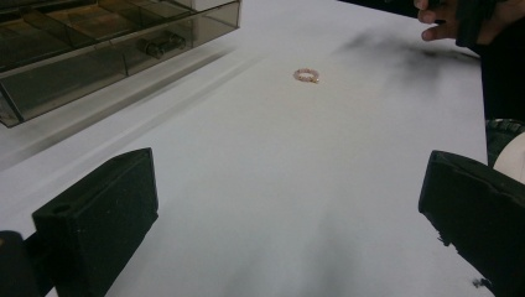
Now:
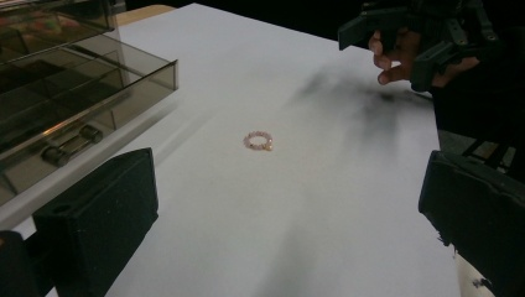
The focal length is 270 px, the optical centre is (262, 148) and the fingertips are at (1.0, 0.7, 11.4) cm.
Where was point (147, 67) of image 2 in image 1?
[215, 4]
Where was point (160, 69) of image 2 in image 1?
[226, 5]
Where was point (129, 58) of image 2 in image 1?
[199, 2]
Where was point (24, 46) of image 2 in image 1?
out of view
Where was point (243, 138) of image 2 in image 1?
[293, 72]
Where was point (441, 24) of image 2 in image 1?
out of view
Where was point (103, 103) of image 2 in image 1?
[173, 23]
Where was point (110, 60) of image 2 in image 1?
[183, 4]
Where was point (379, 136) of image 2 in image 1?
[421, 81]
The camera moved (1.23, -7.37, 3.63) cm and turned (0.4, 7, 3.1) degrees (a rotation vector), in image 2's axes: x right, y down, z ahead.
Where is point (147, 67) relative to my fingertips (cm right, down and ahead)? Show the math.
Match in image 1: (215, 4)
Lens distortion: small
With the camera's turn undone = (215, 4) rotated by (-0.4, -7, -3.1) degrees = (172, 6)
Disparity in y = 6 − 67 = -61 px
Pixels from centre = 6 − 148 = -142 px
Depth = (focal length × move down − pixels from centre × move ahead) / disparity = (270 × (-7.37) − (-142) × 3.63) / (-61) = (-1989.9 − (-515.46)) / (-61) = -1474.44 / (-61) = 24.2 cm
Right of the camera = (x − centre x) × depth / focal length = (147 − 262) × 24.2 / 270 = -10.3 cm
Down from the camera = (y − centre y) × depth / focal length = (67 − 148) × 24.2 / 270 = -7.3 cm
From the fingertips = (right, down, depth) − fingertips = (-10.3, -7.3, 24.2) − (1.0, 0.7, 11.4) = (-11.3, -8.0, 12.8) cm
Between the fingers? no
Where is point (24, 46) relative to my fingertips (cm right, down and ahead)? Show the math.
Match in image 1: out of view, so can't triangulate
Depth ≈ 18.7 cm
Right of the camera ≈ -16.7 cm
Down from the camera ≈ -7.2 cm
From the fingertips = (right, down, depth) − fingertips = (-16.7, -7.2, 18.7) − (1.0, 0.7, 11.4) = (-17.7, -7.9, 7.3) cm
Between the fingers? no
